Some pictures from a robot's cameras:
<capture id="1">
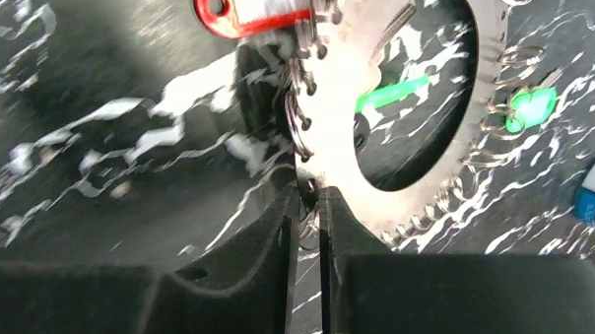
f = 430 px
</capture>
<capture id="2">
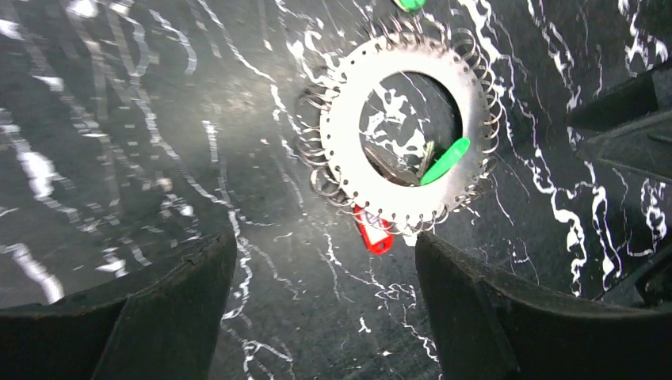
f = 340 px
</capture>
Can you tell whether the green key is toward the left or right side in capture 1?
Right.

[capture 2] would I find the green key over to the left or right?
Right.

